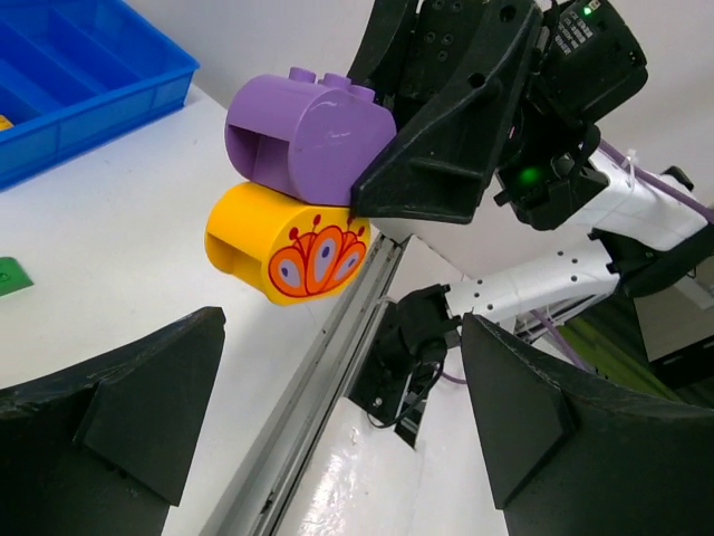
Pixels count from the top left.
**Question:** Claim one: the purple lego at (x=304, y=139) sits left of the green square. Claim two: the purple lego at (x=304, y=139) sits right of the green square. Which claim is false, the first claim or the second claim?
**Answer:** the first claim

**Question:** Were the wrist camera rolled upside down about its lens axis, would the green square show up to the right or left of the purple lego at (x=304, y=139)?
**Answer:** right

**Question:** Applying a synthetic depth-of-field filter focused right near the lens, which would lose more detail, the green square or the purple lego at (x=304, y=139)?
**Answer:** the green square

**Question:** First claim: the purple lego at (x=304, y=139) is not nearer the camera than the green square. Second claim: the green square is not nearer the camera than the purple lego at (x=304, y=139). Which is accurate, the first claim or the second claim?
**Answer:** the second claim

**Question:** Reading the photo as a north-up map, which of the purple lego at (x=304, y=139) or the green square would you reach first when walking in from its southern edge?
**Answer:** the green square

